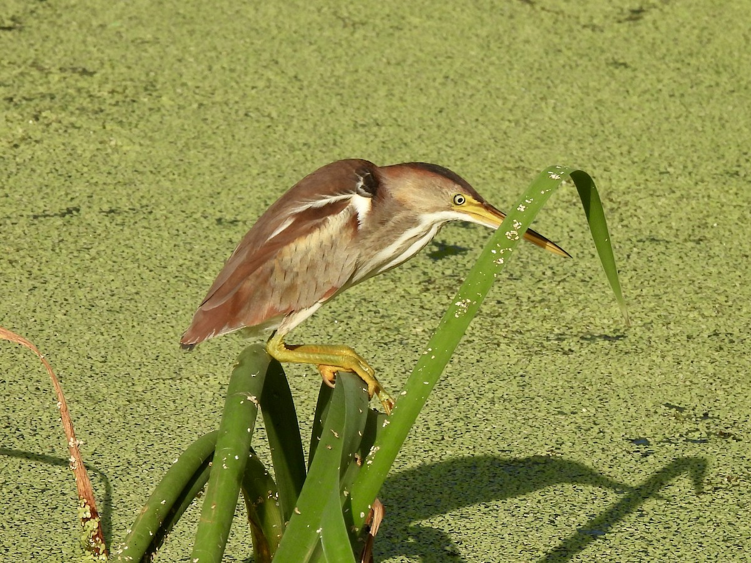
1. If you stretched a string from the green leaf at pixel column 465, row 316 straight to the bird at pixel column 333, row 254, how long would it be in cm? Digits only.
18.8
2. I need to know which is nearer the camera, the green leaf at pixel column 465, row 316 or the bird.
green leaf
3. What is the depth value of pixel column 636, row 429 in cm? Digits only.
87.3
4. How far do you reckon pixel column 478, row 446 is from pixel column 567, row 429 in cm? Digits only.
5.3
